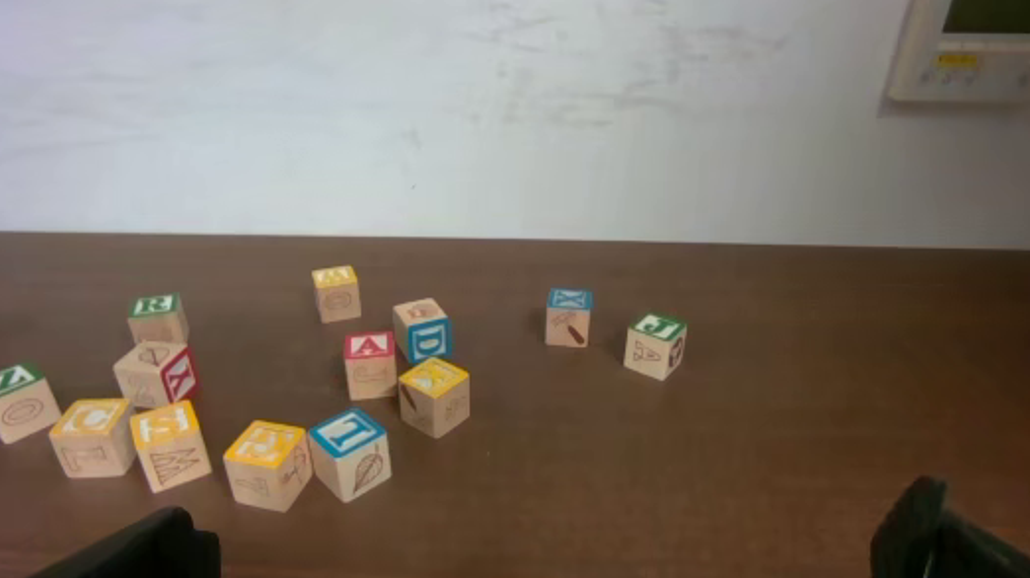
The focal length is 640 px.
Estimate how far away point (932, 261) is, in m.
0.612
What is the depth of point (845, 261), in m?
0.608
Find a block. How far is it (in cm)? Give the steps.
Location: (267, 456)
Opposite edges: (226, 455), (313, 475)
Apparent span = sqrt((313 - 226)^2 + (475 - 455)^2) = 89 px
Physical span: about 4.4 cm
Depth = focal length * physical span / apparent span = 640 * 4.4 / 89 = 31.6 cm
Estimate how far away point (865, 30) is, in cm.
54.6
